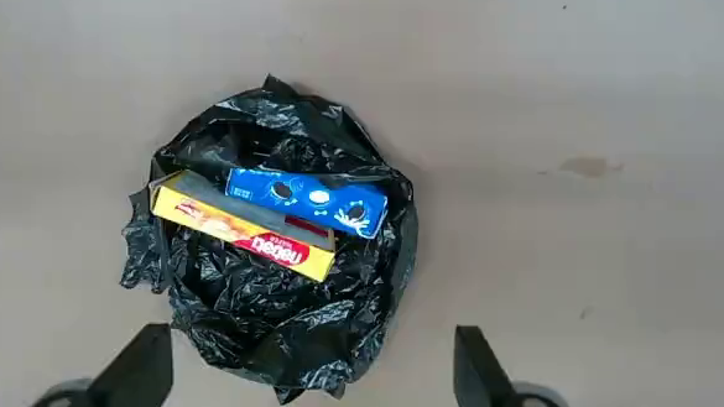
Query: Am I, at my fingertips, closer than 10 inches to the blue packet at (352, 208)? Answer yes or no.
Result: no
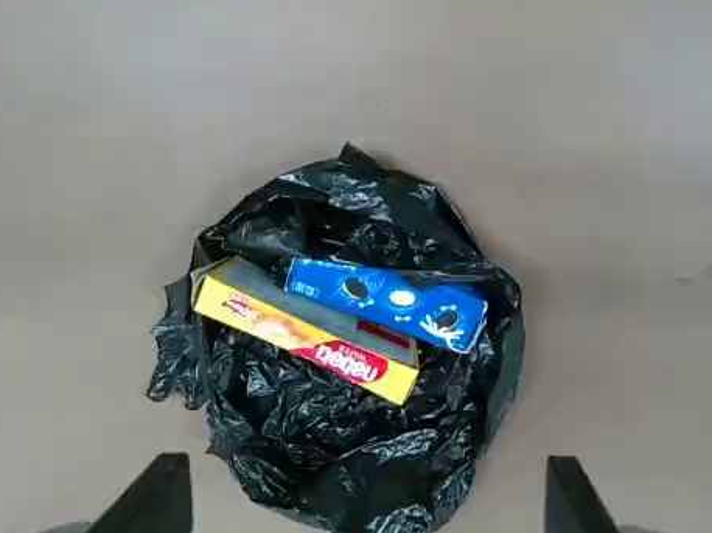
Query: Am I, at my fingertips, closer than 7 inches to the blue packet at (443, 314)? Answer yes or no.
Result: no
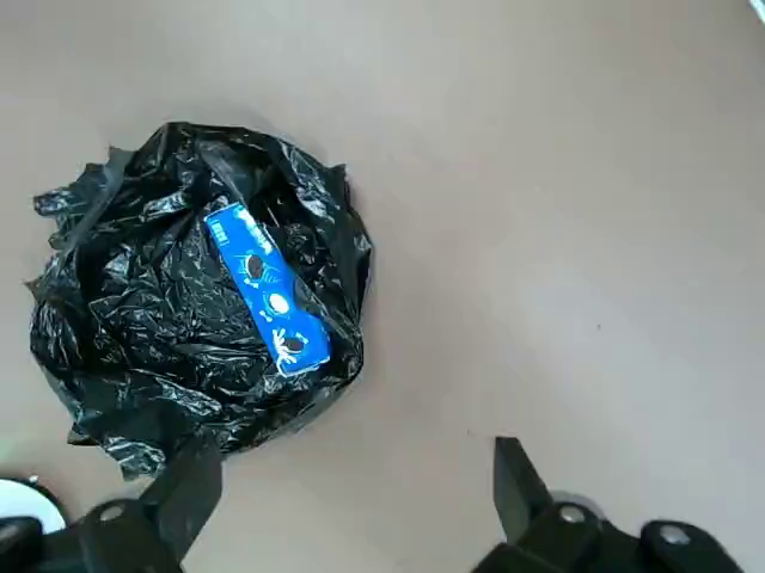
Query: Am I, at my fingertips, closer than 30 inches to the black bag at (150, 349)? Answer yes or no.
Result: yes
